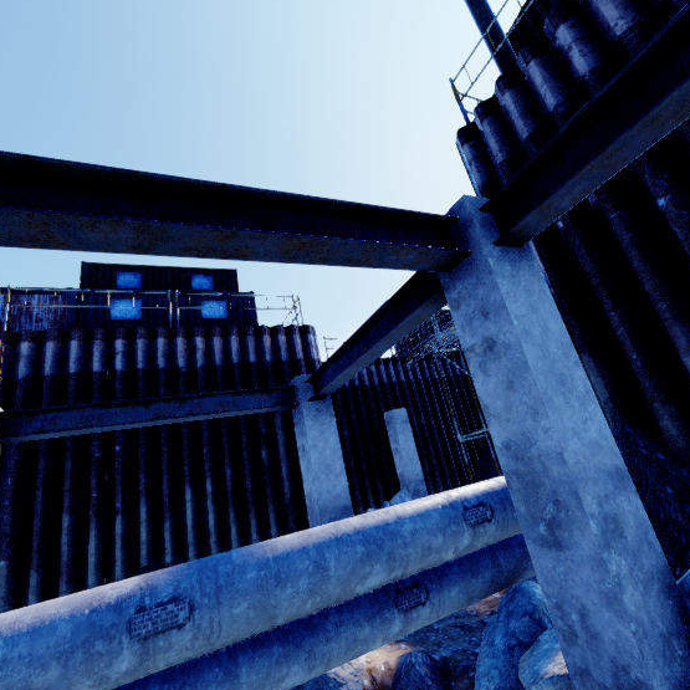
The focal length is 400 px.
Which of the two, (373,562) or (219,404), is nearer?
(373,562)

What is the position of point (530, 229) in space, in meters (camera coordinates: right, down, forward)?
(1.53, -0.95, 3.18)

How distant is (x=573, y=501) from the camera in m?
2.65

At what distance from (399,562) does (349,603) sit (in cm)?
78

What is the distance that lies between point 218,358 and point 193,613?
9.24m

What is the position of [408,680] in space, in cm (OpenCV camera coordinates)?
(76, 396, 485)

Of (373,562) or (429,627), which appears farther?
(429,627)

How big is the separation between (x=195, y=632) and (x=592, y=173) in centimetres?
447

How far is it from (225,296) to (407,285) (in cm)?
1228

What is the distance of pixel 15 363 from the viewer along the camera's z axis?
32.9 feet

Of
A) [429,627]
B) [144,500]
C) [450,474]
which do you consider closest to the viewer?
[429,627]

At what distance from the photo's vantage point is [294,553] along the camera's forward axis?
3.71 meters

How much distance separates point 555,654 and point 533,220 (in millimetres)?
3630

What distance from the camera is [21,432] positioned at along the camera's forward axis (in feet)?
19.5

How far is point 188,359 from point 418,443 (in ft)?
35.9

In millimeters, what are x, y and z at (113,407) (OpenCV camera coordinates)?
(-3645, 969, 6496)

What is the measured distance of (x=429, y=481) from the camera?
17.6 metres

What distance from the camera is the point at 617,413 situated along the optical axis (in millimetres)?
4562

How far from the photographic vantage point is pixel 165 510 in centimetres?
1004

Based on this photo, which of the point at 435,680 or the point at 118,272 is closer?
the point at 435,680

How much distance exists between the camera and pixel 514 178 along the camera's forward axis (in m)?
3.08

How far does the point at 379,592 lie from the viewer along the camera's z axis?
4.44 metres

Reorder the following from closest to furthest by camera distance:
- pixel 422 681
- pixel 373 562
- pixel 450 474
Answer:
pixel 373 562, pixel 422 681, pixel 450 474
